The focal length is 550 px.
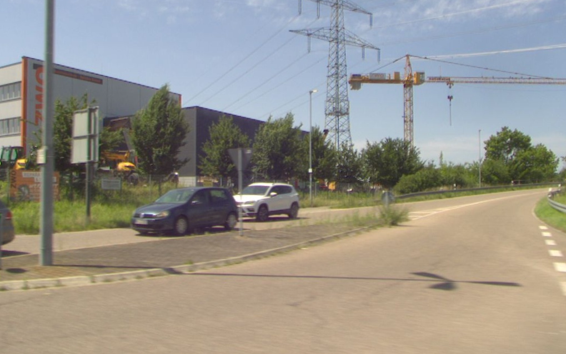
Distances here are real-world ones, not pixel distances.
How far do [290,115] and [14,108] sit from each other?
2819 cm

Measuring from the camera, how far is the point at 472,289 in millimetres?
9060

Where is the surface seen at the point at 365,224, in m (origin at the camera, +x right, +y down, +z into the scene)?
(3.02, 1.70, 20.36)

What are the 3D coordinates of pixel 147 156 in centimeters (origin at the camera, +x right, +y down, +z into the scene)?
(-979, -139, 3887)

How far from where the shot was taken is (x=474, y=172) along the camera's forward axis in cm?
8036

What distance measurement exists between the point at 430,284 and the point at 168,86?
33032 millimetres

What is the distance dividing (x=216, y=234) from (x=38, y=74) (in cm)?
4595

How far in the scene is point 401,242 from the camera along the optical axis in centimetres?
1641

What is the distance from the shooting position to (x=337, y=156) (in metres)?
63.4

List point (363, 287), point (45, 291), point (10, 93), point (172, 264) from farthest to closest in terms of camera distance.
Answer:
point (10, 93)
point (172, 264)
point (363, 287)
point (45, 291)

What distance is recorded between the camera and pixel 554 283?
392 inches

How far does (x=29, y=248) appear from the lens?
12949 mm

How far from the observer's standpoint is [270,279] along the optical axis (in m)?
9.35

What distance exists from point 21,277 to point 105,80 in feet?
186

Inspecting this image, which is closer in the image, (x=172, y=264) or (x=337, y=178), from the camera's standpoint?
(x=172, y=264)

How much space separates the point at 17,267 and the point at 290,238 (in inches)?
309

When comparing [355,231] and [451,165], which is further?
[451,165]

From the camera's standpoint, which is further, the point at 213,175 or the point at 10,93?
the point at 10,93

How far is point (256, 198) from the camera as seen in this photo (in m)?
23.2

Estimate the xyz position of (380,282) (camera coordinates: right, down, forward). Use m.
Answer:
(1.66, 1.75, 9.46)

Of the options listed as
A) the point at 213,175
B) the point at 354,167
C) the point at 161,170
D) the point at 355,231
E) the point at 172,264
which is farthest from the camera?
the point at 354,167

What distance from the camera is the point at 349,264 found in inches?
453

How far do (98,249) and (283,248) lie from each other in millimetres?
4324
